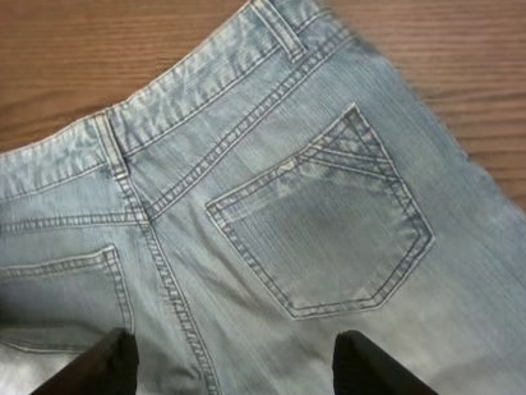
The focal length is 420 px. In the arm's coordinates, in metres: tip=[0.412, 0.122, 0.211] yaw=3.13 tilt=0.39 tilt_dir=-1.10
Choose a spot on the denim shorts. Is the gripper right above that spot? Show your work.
Denim shorts: pixel (258, 212)
Where the gripper would land: (290, 223)
Offset right in the picture ≈ -0.024 m
Offset up in the picture ≈ 0.007 m
Picture right, in the arm's axes = (cos(yaw), sin(yaw)) = (cos(3.13), sin(3.13)) = (-1.000, 0.012)
Picture up, in the arm's axes = (-sin(yaw), cos(yaw)) = (-0.012, -1.000)
Move = offset right · picture right + offset up · picture up = -0.024 · (-1.000, 0.012) + 0.007 · (-0.012, -1.000) = (0.024, -0.007) m
Goal = tip + move = (0.412, 0.122) + (0.024, -0.007) = (0.436, 0.115) m
Distance to move = √(0.024² + (-0.007)²) = 0.025 m
Lined up (within 0.02 m)? 0.025 ≥ 0.02, so no
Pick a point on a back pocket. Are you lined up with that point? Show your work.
Back pocket: pixel (323, 225)
Where the gripper would land: (290, 223)
Offset right in the picture ≈ 0.025 m
Offset up in the picture ≈ -0.001 m
Picture right, in the arm's axes = (cos(yaw), sin(yaw)) = (cos(3.13), sin(3.13)) = (-1.000, 0.012)
Picture up, in the arm's axes = (-sin(yaw), cos(yaw)) = (-0.012, -1.000)
Move = offset right · picture right + offset up · picture up = 0.025 · (-1.000, 0.012) + (-0.001) · (-0.012, -1.000) = (-0.025, 0.001) m
Goal = tip + move = (0.412, 0.122) + (-0.025, 0.001) = (0.387, 0.123) m
Distance to move = √((-0.025)² + 0.001²) = 0.025 m
Lined up (within 0.02 m)? 0.025 ≥ 0.02, so no
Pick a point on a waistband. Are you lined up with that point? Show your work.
Waistband: pixel (14, 174)
Where the gripper would land: (290, 223)
Offset right in the picture ≈ -0.237 m
Offset up in the picture ≈ 0.034 m
Picture right, in the arm's axes = (cos(yaw), sin(yaw)) = (cos(3.13), sin(3.13)) = (-1.000, 0.012)
Picture up, in the arm's axes = (-sin(yaw), cos(yaw)) = (-0.012, -1.000)
Move = offset right · picture right + offset up · picture up = -0.237 · (-1.000, 0.012) + 0.034 · (-0.012, -1.000) = (0.237, -0.037) m
Goal = tip + move = (0.412, 0.122) + (0.237, -0.037) = (0.649, 0.085) m
Distance to move = √(0.237² + (-0.037)²) = 0.240 m
Lined up (within 0.02 m)? 0.240 ≥ 0.02, so no
